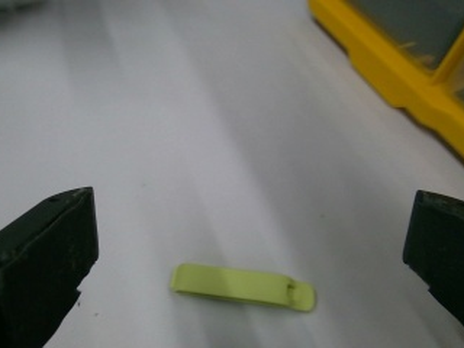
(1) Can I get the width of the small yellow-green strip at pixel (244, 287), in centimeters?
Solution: 1.4 centimeters
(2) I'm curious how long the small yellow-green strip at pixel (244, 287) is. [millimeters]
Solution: 68 millimeters
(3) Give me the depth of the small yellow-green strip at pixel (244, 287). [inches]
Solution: 5.8 inches
